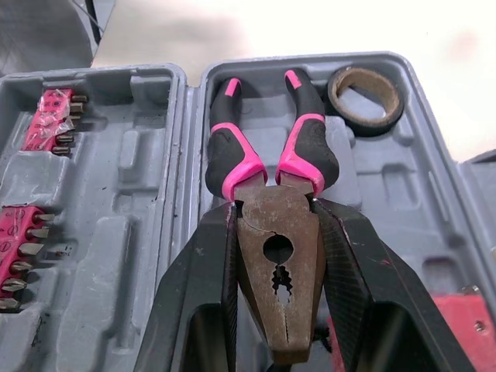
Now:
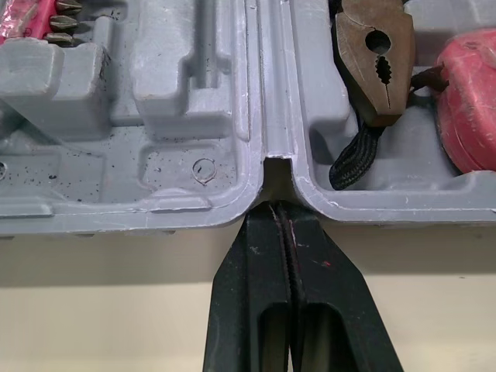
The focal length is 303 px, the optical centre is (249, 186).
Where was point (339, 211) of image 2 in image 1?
out of view
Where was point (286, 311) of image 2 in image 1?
on the gripper
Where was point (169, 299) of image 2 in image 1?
out of view
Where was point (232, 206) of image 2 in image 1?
out of view
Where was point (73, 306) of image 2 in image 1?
out of view
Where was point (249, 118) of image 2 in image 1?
out of view
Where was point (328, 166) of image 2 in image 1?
out of view
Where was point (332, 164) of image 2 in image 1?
out of view
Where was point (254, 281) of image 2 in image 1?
on the gripper
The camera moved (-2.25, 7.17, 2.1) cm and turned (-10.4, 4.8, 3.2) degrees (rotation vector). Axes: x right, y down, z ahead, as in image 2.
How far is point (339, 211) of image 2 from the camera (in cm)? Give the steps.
Match in image 1: out of view, so can't triangulate
Depth ~ 7.7 cm
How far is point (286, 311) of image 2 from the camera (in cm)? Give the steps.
Match in image 1: it moves with the camera, so can't triangulate
Depth ~ 5.7 cm
